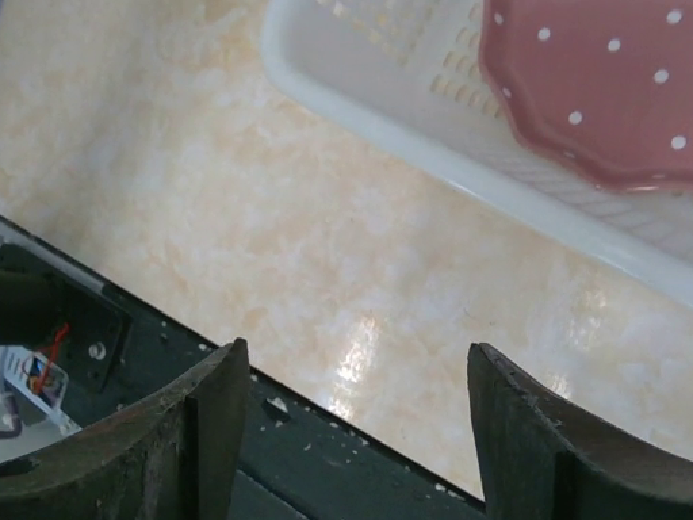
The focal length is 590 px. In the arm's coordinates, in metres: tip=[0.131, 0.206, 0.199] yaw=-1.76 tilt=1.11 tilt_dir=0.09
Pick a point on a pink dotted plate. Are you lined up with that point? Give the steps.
Pink dotted plate: at (689, 61)
Going straight down, the gripper lands at: (537, 363)
Error right in the picture ~ 0.086 m
Error up in the picture ~ 0.143 m
Picture right, in the arm's axes = (cos(yaw), sin(yaw)) = (cos(-1.76), sin(-1.76)) = (-0.188, -0.982)
Picture up, in the arm's axes = (-sin(yaw), cos(yaw)) = (0.982, -0.188)
Move = error right * picture right + error up * picture up = 0.086 * (-0.188, -0.982) + 0.143 * (0.982, -0.188) = (0.124, -0.111) m
New position = tip + move = (0.131, 0.206) + (0.124, -0.111) = (0.255, 0.095) m
Length of the move = sqrt(0.124**2 + (-0.111)**2) = 0.166 m
Lined up (within 0.02 m)? 0.166 >= 0.02, so no
